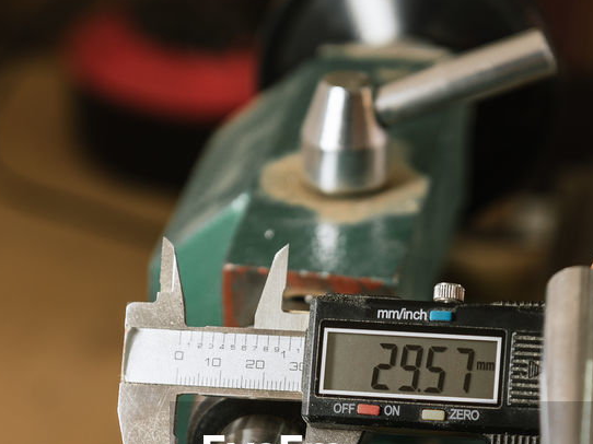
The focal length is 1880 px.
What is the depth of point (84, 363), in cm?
86.8
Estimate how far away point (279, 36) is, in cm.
72.8
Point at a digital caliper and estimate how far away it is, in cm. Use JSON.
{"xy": [371, 375], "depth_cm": 48.3}
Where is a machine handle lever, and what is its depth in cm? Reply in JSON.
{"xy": [467, 77], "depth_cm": 58.0}
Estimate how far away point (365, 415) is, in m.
0.484
